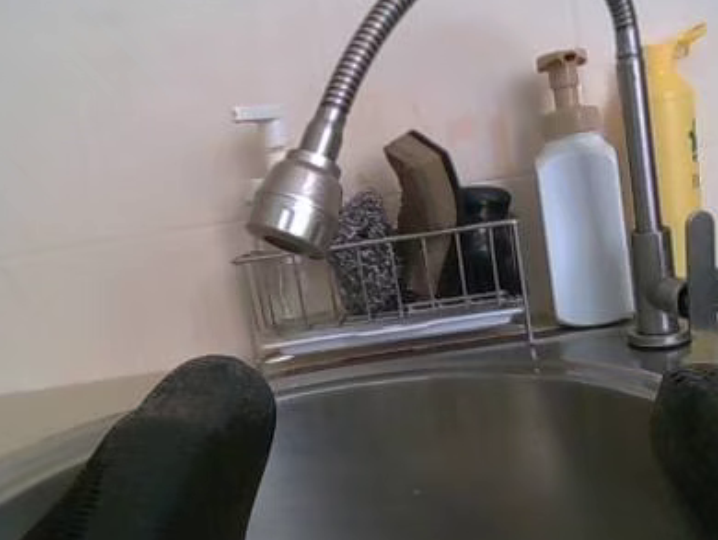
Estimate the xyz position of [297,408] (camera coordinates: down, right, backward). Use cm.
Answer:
(9.2, -4.1, -49.8)

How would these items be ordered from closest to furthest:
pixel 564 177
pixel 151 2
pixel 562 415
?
1. pixel 562 415
2. pixel 564 177
3. pixel 151 2

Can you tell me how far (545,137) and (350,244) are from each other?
0.159m

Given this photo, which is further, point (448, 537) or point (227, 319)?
point (227, 319)

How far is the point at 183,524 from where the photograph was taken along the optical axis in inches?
2.67

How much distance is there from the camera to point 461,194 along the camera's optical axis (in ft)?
1.638

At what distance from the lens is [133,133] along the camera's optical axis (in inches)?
23.68

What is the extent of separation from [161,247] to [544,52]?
0.333 metres

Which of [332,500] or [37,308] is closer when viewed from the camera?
[332,500]

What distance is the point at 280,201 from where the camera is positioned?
1.092ft

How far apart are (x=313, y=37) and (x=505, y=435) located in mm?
326

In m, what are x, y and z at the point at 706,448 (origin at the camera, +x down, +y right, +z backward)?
(0.021, 0.041, -0.085)

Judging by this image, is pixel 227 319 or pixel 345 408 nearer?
pixel 345 408

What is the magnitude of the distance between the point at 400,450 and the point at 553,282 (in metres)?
0.158

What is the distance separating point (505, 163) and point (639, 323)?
0.168 metres

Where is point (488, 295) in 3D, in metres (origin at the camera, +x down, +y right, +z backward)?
(0.018, 0.091, -0.521)

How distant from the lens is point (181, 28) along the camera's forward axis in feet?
1.927

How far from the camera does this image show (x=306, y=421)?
49.7cm

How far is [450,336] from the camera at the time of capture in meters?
0.520

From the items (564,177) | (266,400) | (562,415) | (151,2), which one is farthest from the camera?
(151,2)

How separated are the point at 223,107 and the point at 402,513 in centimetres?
33.0

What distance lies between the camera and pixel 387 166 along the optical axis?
57.4 centimetres

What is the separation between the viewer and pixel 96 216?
0.614m
